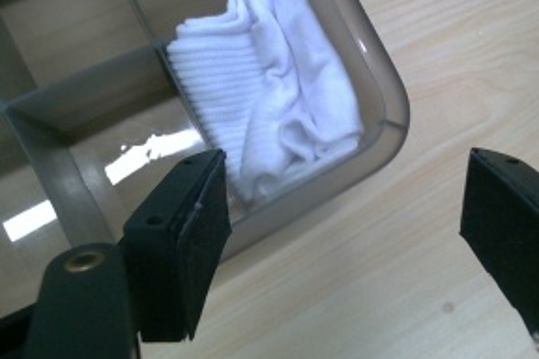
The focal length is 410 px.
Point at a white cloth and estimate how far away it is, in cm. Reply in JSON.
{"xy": [255, 62], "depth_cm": 16.6}
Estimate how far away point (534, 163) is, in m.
0.24
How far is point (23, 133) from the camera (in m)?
0.15
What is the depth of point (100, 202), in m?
0.19
